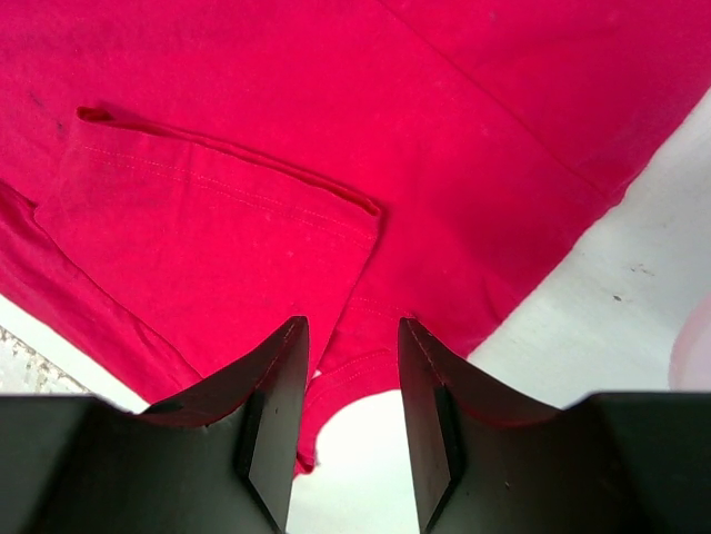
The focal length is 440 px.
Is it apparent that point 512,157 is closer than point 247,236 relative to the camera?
Yes

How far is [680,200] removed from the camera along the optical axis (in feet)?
0.59

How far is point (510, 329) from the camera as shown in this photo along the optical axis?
9.04 inches

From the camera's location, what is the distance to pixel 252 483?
0.07 metres

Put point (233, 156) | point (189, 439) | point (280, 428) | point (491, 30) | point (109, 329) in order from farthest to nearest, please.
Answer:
1. point (109, 329)
2. point (233, 156)
3. point (491, 30)
4. point (280, 428)
5. point (189, 439)

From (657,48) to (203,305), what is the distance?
10.16 inches

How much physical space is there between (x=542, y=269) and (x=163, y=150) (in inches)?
7.94

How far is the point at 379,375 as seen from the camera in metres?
0.27

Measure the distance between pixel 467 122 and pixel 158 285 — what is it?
8.24 inches

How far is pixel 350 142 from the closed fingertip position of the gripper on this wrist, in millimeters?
96

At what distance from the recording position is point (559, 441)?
3.8cm

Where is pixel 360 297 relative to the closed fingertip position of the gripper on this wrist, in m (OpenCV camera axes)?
(0.005, -0.003, 0.093)

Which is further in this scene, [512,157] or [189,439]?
[512,157]

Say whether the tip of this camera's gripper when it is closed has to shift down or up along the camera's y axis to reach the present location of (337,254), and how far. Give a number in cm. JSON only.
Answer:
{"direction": "up", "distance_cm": 2.7}

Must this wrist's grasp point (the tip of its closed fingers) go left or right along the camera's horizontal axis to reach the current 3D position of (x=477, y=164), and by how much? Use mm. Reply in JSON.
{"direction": "right", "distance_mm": 56}

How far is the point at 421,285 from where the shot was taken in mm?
229

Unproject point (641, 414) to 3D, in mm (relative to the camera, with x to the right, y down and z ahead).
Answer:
(22, 11, 32)

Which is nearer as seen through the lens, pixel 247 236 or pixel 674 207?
pixel 674 207

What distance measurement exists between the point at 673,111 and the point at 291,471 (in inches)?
7.33

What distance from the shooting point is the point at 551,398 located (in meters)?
0.24

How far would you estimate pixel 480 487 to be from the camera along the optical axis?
0.06 meters

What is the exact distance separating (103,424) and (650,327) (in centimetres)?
23.8

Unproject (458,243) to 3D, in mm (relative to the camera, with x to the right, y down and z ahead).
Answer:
(52, -11, 213)

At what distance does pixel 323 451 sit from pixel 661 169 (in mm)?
266

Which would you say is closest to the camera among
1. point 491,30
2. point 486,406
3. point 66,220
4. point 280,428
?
point 486,406

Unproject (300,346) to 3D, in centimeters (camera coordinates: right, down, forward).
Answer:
(-1.5, 2.4, 13.1)

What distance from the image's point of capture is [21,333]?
356 millimetres
